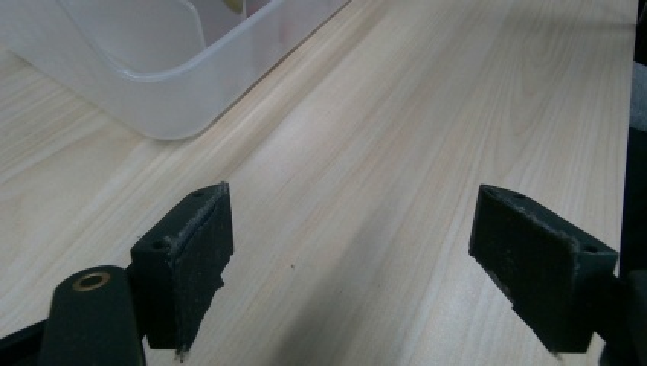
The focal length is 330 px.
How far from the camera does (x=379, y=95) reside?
0.671 feet

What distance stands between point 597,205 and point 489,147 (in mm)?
65

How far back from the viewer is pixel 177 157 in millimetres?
163

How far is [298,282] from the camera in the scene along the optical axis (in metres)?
0.14

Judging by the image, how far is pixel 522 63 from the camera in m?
0.24

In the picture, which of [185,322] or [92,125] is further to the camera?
[92,125]

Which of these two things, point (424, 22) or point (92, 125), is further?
point (424, 22)

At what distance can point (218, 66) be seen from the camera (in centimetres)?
14.2

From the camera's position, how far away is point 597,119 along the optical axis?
22.1cm

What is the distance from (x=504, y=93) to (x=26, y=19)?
0.833 feet

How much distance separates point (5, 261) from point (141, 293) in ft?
0.37

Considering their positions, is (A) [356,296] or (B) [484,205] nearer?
(B) [484,205]

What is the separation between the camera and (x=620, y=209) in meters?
0.18

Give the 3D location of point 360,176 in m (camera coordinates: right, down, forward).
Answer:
(0.019, -0.004, 0.173)

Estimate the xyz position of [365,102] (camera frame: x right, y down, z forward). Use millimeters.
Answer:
(25, -48, 200)

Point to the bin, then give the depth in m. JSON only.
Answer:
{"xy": [160, 115], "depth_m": 0.140}

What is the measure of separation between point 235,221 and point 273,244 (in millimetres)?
21

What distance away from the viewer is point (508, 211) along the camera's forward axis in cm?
8.0
